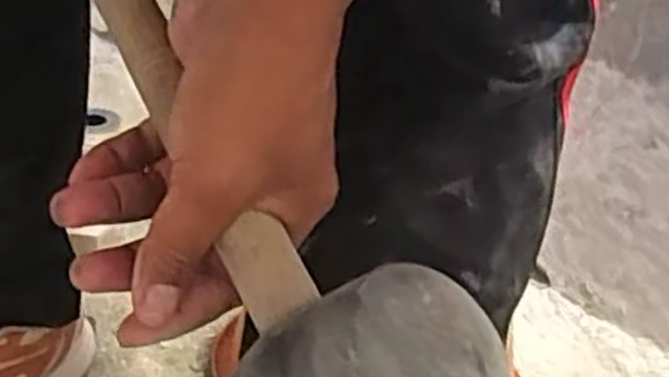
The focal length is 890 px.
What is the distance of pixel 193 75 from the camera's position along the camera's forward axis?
0.301 meters

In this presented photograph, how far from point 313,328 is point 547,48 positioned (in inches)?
6.90

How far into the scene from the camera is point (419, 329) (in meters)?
0.271

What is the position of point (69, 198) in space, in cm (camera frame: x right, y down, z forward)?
(-9.9, 0.4, 32.3)

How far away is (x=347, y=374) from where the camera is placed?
0.850 feet

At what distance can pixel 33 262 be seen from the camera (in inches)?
24.66

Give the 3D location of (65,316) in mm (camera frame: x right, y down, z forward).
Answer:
(-214, 101, 680)

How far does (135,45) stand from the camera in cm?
34.7

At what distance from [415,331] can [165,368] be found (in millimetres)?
578

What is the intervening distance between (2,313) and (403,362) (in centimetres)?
45.8

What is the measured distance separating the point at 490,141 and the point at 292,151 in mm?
119

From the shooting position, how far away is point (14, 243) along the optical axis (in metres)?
0.609

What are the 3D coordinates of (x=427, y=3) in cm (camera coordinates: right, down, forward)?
(3.7, -7.5, 37.2)

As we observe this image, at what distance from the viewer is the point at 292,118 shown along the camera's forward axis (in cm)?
30.6

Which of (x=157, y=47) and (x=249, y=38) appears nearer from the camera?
(x=249, y=38)

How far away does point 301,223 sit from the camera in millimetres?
337

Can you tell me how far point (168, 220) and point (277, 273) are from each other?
0.143 ft

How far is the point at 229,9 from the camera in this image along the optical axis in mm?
302

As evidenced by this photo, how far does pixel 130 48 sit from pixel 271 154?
8.5 centimetres
